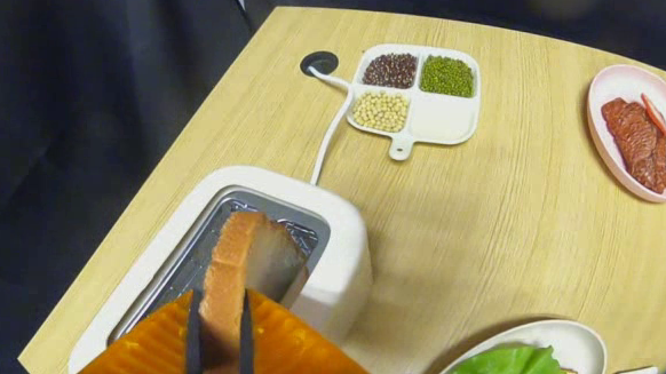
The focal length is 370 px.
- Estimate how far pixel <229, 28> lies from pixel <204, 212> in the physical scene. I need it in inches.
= 31
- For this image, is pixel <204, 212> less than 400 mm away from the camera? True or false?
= true
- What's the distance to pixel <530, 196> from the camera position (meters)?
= 0.36
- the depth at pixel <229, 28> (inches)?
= 33
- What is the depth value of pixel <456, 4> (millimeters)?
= 585
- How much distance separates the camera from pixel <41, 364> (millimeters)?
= 331
